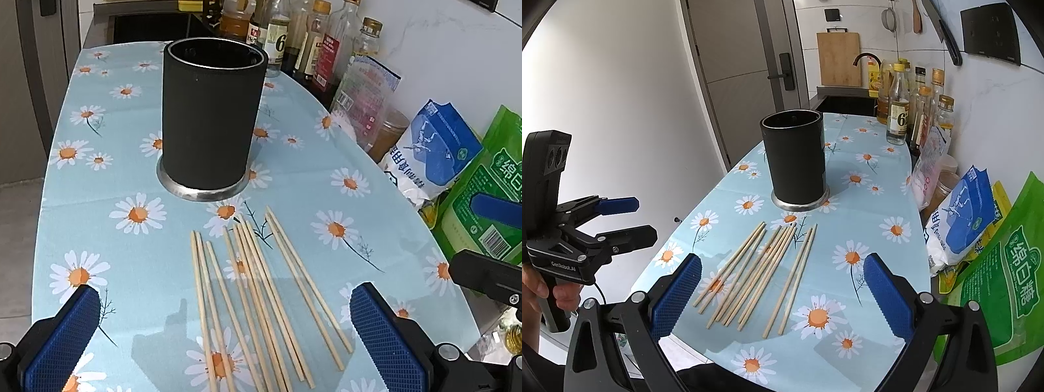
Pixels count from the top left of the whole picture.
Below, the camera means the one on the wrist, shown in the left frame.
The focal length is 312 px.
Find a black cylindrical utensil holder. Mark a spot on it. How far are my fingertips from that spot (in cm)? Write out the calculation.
Where the fingertips would meet: pixel (227, 281), depth ≈ 13.1 cm
Black cylindrical utensil holder: pixel (211, 113), depth ≈ 28.9 cm
Ahead = object depth - fingertip depth = 28.9 - 13.1 = 15.8 cm
Right of the fingertips ≈ -1.7 cm
Down from the fingertips ≈ -11.8 cm
Total distance = √(ahead² + right² + down²) = √(15.8² + (-1.7)² + (-11.8)²) = 19.8 cm
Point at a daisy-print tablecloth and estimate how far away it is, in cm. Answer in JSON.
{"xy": [107, 146], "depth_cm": 41.4}
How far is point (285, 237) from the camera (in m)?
0.338
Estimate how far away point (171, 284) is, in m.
0.283
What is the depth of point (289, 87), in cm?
61.8
